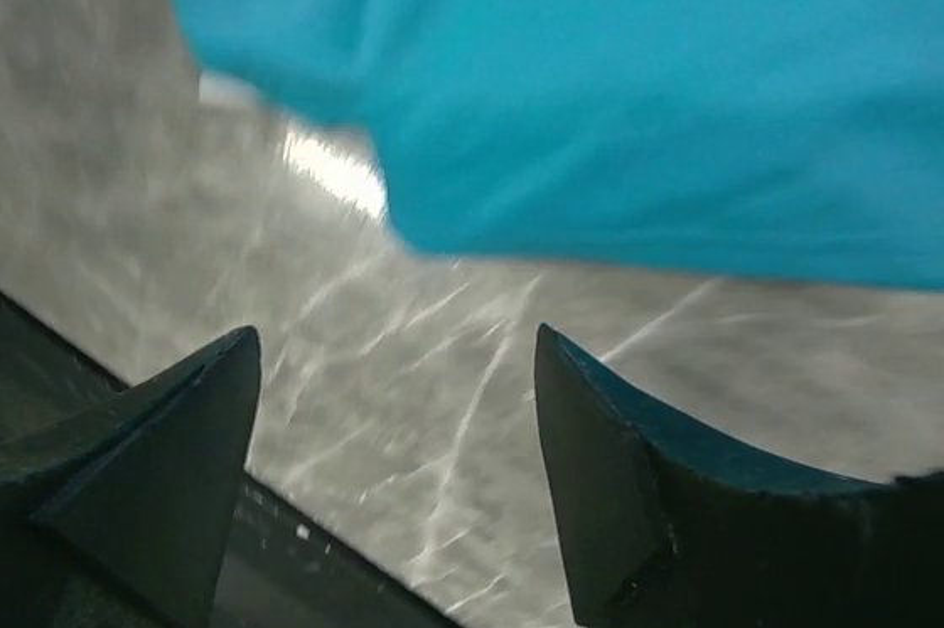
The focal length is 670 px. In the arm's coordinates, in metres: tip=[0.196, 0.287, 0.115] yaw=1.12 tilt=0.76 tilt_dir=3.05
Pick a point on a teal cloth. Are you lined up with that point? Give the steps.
Teal cloth: pixel (646, 64)
Where the gripper would land if lowered vertically: (496, 268)
Gap right in the image: about 0.050 m
Gap up in the image: about 0.067 m
Image right, in the arm's axes = (cos(yaw), sin(yaw)) = (cos(1.12), sin(1.12)) = (0.436, 0.900)
Image up, in the arm's axes = (-sin(yaw), cos(yaw)) = (-0.900, 0.436)
Move = gap right * image right + gap up * image up = 0.050 * (0.436, 0.900) + 0.067 * (-0.900, 0.436) = (-0.039, 0.074) m
Goal = tip + move = (0.196, 0.287) + (-0.039, 0.074) = (0.157, 0.361) m
Distance to move = sqrt((-0.039)^2 + 0.074^2) = 0.084 m
Lined up (within 0.02 m)? 0.084 >= 0.02, so no
